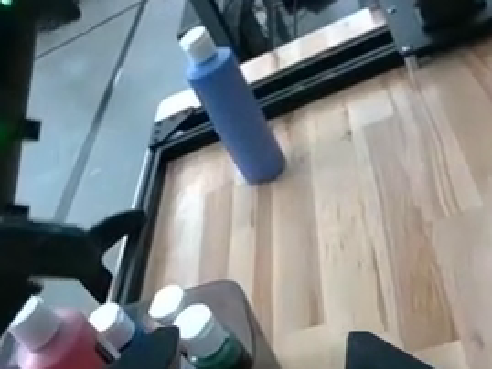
To grasp the tall blue bottle @ (214, 75), the gripper must open about 48mm.
The span of the tall blue bottle @ (214, 75) along its longest direction is 165mm.
The range from the camera to the white cap @ (35, 324) is 352mm.
Between the pink bottle @ (64, 358) and the tall blue bottle @ (214, 75), the more distant from the lens is the tall blue bottle.
distance from the pink bottle @ (64, 358) to the white cap @ (35, 324) is roughly 27mm
